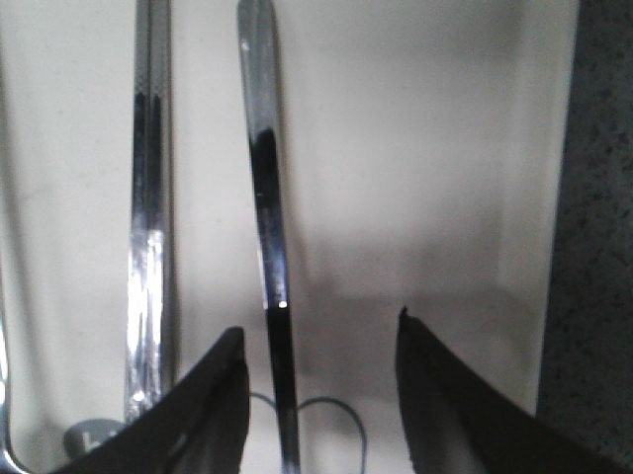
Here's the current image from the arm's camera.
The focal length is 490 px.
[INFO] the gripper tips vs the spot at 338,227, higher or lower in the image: Lower.
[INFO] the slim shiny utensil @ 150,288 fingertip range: 55 mm.
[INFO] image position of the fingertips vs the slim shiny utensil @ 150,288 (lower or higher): Lower.
